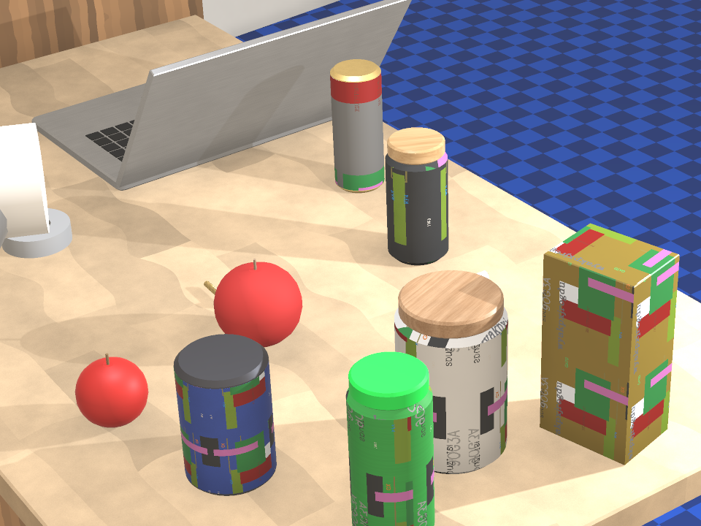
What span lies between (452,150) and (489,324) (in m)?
2.576

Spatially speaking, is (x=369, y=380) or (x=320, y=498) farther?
(x=320, y=498)

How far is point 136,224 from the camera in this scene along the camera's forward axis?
170.8 cm

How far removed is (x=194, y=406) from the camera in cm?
126.7

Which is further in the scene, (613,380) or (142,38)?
(142,38)

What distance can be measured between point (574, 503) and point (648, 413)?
0.336 feet

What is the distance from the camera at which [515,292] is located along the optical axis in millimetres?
1560

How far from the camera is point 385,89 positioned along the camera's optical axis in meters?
4.131

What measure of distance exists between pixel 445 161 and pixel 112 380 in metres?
0.403

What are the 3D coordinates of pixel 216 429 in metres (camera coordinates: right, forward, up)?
(-0.103, 1.271, -0.128)

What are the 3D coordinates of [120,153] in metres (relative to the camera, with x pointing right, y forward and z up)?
(-0.255, 1.827, 0.122)

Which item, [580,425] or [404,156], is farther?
[404,156]

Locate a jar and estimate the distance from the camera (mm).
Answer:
(417, 196), 1567 mm

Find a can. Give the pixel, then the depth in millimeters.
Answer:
(225, 414), 1264 millimeters

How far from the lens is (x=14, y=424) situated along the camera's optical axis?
1.405 meters

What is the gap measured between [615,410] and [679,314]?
0.242m

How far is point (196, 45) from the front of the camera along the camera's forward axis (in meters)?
2.124

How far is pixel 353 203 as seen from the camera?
1.730 metres

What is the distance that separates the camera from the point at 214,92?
5.589ft
